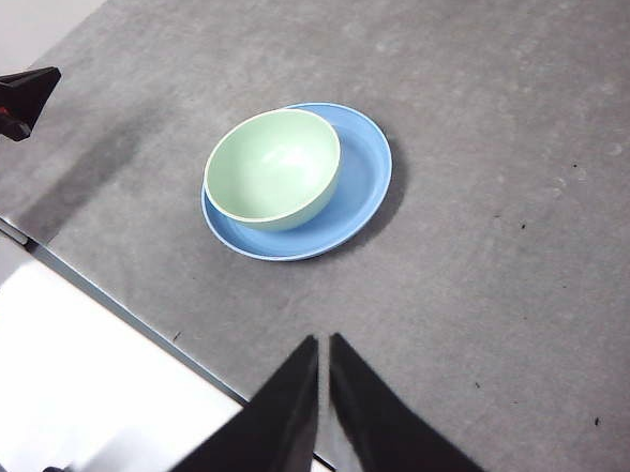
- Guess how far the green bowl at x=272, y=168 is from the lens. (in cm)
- Estimated at 51.1 centimetres.
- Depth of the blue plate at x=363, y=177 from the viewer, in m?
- Roughly 0.486 metres.
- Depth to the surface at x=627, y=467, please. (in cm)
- Depth: 31.7 centimetres.
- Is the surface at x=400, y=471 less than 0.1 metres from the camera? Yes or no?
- Yes
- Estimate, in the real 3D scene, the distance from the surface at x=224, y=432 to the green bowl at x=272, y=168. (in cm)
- Roughly 44.6 centimetres.
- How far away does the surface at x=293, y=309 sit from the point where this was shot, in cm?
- It's about 43.7 centimetres away.
